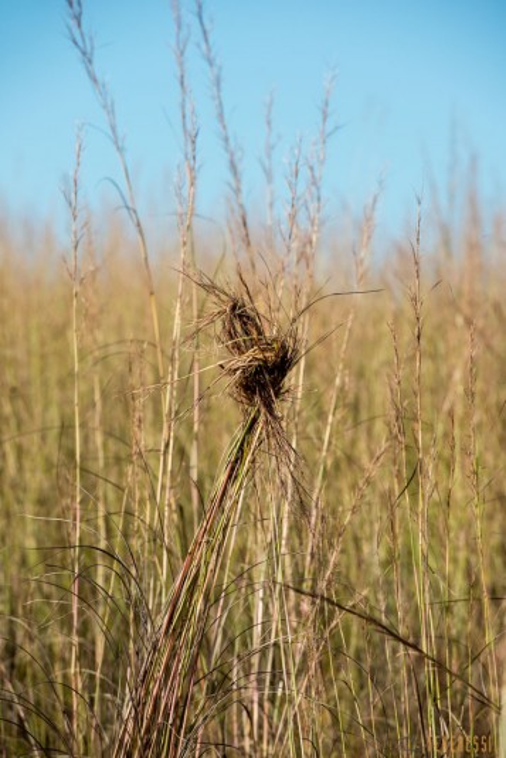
How long is the tangled grass clump at pixel x=254, y=353 please? In m, please. Tell me briefly. I make the tangled grass clump at pixel x=254, y=353 about 0.23 metres.
Would you say the tangled grass clump at pixel x=254, y=353 is wider than 0.04 metres? Yes
